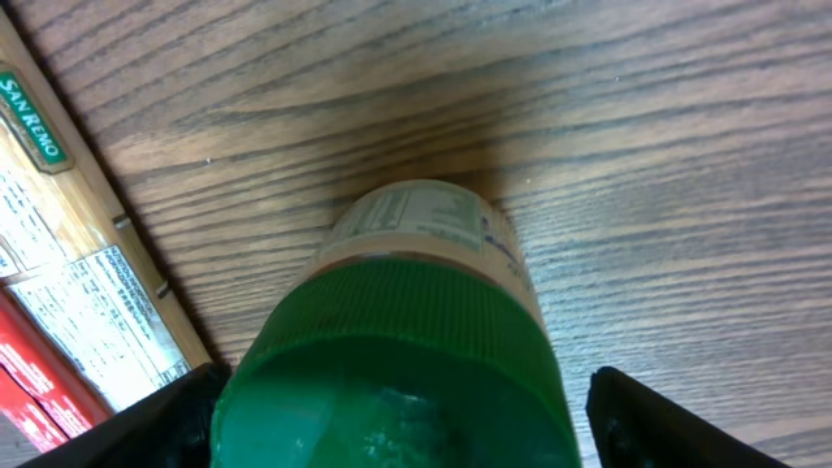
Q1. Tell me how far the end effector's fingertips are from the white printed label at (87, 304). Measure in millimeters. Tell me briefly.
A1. 114 mm in a straight line.

